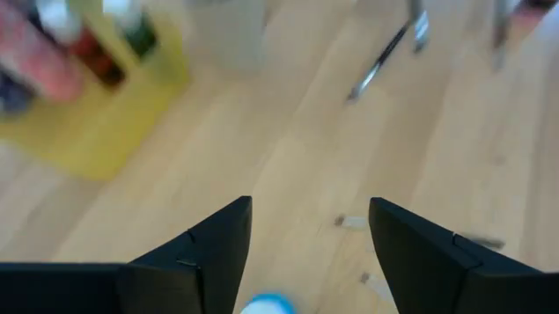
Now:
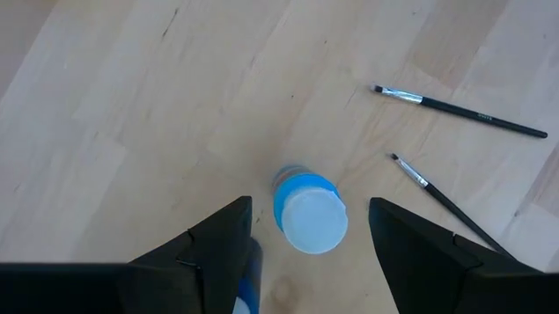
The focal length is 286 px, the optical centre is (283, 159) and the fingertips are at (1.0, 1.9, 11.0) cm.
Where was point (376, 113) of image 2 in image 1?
[342, 240]
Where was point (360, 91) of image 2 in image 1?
[325, 225]
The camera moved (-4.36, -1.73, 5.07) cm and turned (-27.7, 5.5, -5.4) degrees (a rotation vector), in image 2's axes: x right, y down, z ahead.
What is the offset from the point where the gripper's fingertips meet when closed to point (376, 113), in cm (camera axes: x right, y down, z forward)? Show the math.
Match in image 1: (342, 240)
Lens distortion: small
With the camera's turn undone = (342, 240) rotated by (27.7, -5.5, 5.4) degrees = (311, 103)
Shift in x = 311 - 376 = -65 px
Pixels from centre = 311 - 283 = 28 px
Depth = (focal length · move right - pixels from centre · move ahead) / shift = (286 · (-4.36) - 28 · 5.07) / (-65) = (-1246.96 - 141.96) / (-65) = -1388.92 / (-65) = 21.4 cm
Right of the camera = (x - centre x) · depth / focal length = (376 - 283) · 21.4 / 286 = 7.0 cm
Down from the camera = (y - centre y) · depth / focal length = (113 - 159) · 21.4 / 286 = -3.4 cm
Offset = (right, down, depth) - fingertips = (7.0, -3.4, 21.4) - (1.0, 1.9, 11.0) = (6.0, -5.3, 10.4) cm
Between the fingers? no
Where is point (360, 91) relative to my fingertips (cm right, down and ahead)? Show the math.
Match in image 1: (325, 225)
Lens distortion: small
With the camera's turn undone = (325, 225) rotated by (27.7, -5.5, 5.4) degrees = (297, 86)
Shift in x = 297 - 360 = -63 px
Pixels from centre = 297 - 283 = 14 px
Depth = (focal length · move right - pixels from centre · move ahead) / shift = (286 · (-4.36) - 14 · 5.07) / (-63) = (-1246.96 - 70.98) / (-63) = -1317.94 / (-63) = 20.9 cm
Right of the camera = (x - centre x) · depth / focal length = (360 - 283) · 20.9 / 286 = 5.6 cm
Down from the camera = (y - centre y) · depth / focal length = (91 - 159) · 20.9 / 286 = -5.0 cm
Offset = (right, down, depth) - fingertips = (5.6, -5.0, 20.9) - (1.0, 1.9, 11.0) = (4.6, -6.9, 9.9) cm
Between the fingers? no
